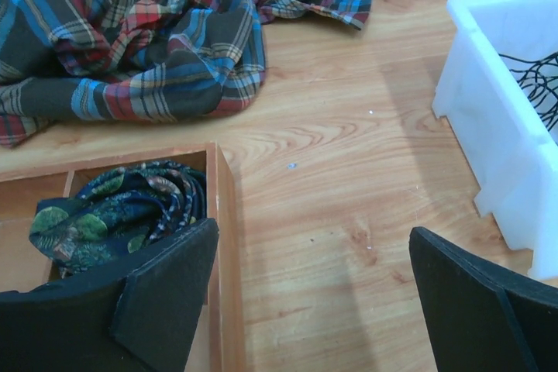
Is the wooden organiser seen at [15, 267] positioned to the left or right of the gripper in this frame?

From the hand's current position, the wooden organiser is to the left.

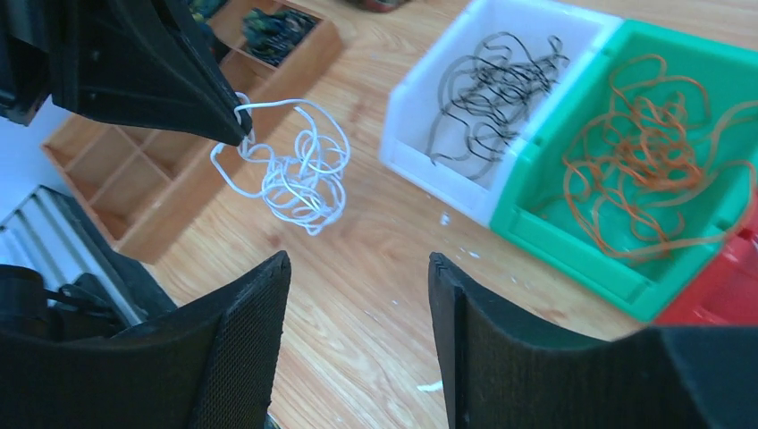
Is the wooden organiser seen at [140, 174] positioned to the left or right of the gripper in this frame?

From the hand's current position, the wooden organiser is to the left.

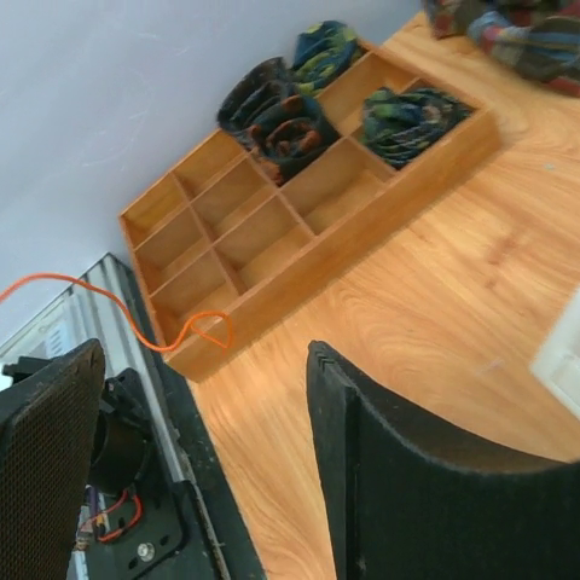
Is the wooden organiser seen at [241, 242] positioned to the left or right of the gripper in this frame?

From the hand's current position, the wooden organiser is to the right.

